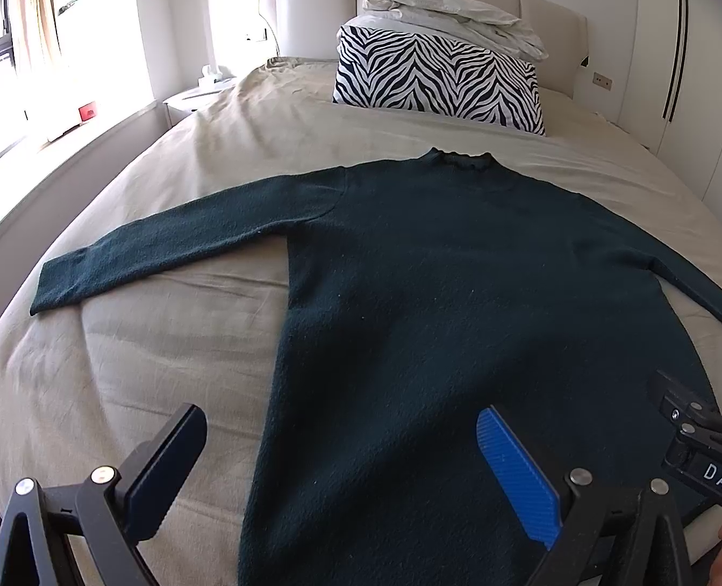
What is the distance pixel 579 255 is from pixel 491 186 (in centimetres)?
16.9

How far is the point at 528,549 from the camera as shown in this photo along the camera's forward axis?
144 millimetres

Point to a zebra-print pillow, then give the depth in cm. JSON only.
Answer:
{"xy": [435, 76], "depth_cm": 73.4}

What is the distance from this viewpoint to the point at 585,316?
286 millimetres

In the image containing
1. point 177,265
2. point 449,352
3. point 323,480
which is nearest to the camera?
point 323,480

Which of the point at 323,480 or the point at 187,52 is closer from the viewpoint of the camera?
the point at 323,480

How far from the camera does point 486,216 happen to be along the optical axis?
0.396 metres

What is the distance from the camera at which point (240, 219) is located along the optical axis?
35.1cm

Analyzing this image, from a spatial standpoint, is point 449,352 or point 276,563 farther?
point 449,352

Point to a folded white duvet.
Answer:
(452, 6)

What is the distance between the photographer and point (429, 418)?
0.698ft

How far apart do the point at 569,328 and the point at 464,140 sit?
47.5cm

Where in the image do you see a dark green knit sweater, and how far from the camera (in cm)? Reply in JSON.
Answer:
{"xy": [447, 324], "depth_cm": 27.3}

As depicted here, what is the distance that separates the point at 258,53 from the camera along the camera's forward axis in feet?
5.060

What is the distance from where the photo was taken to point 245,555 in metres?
0.138

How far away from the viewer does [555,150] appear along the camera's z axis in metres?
0.641

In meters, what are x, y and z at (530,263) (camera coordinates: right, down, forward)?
(0.191, -0.034, 0.337)

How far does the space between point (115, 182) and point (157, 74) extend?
1700 mm

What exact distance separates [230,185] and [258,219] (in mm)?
122

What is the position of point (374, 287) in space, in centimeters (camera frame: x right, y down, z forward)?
(1.2, -0.5, 29.7)

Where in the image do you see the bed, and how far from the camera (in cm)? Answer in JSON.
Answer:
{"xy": [136, 355], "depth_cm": 22.8}
